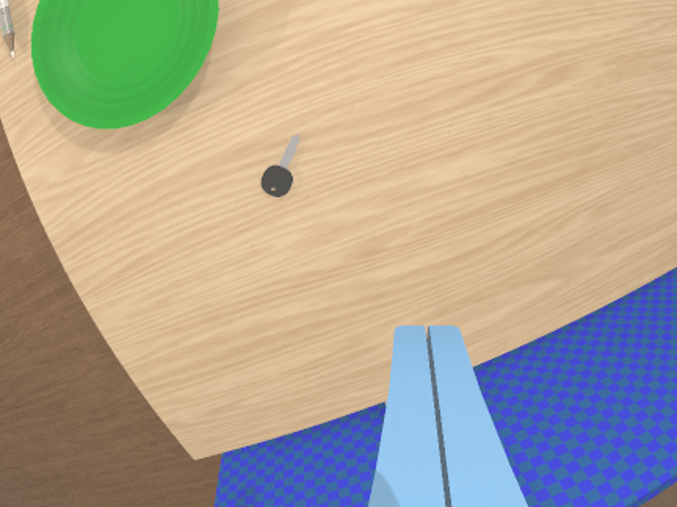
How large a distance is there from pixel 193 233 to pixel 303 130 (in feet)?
0.435

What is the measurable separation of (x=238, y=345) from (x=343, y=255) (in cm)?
13.9

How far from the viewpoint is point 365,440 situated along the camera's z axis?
0.487 meters

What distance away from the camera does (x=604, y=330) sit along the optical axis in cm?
47.9

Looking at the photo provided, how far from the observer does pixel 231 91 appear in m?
0.326

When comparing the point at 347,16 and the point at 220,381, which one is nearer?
the point at 347,16

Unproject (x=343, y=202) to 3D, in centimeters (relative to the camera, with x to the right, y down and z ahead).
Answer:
(0.5, -4.4, 36.5)

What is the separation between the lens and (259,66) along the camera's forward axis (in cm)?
32.1

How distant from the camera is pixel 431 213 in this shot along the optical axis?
37.4 centimetres

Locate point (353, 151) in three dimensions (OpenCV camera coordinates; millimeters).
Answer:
(12, -87, 350)

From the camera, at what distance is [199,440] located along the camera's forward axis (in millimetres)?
446

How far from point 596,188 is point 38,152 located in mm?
554

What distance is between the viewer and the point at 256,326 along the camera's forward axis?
400 mm

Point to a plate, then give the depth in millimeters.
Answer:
[121,41], 298 millimeters

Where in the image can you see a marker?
[3, 10]

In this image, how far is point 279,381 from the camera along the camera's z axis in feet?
1.390

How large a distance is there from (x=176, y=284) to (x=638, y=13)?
54.5 centimetres

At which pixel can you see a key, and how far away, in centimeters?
(281,172), 34.9 centimeters
